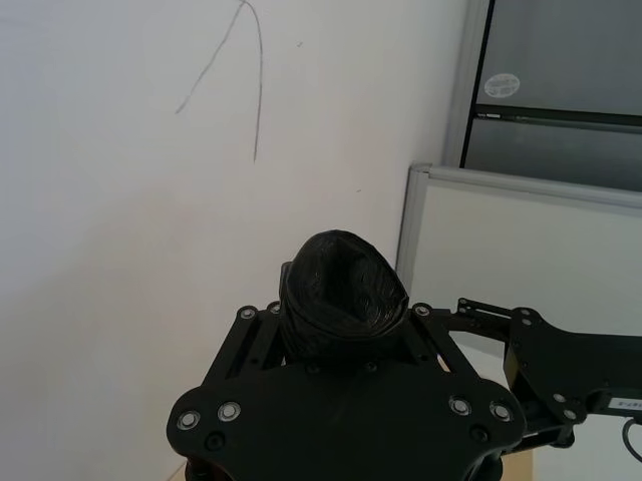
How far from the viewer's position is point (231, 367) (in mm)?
137

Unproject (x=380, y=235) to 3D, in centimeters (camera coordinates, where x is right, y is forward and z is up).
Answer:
(12.5, 81.7, 1.3)

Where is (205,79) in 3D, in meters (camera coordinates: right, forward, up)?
(-0.073, 0.250, 0.104)

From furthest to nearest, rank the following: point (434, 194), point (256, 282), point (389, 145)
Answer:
1. point (434, 194)
2. point (389, 145)
3. point (256, 282)

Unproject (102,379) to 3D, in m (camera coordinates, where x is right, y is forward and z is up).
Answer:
(-0.132, 0.238, -0.083)

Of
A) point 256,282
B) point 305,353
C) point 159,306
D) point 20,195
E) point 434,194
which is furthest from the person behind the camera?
point 434,194

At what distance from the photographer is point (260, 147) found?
33.1 centimetres

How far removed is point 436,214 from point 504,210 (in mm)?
146

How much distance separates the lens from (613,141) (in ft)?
3.562

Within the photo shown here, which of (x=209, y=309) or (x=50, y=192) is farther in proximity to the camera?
(x=209, y=309)

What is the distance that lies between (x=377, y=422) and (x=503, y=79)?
1.296 m

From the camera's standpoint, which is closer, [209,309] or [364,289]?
[364,289]

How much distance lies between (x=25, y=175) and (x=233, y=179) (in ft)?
0.498

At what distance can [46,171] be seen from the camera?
0.588ft

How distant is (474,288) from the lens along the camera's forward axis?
3.075ft

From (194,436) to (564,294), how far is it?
94.9 cm

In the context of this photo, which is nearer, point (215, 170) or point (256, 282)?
point (215, 170)

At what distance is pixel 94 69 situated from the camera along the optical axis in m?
0.183

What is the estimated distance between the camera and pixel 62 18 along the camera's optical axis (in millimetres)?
163

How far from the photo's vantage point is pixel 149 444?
290 millimetres

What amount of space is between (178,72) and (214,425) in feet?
0.653

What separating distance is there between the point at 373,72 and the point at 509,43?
85.2 centimetres

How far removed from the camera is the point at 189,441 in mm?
102
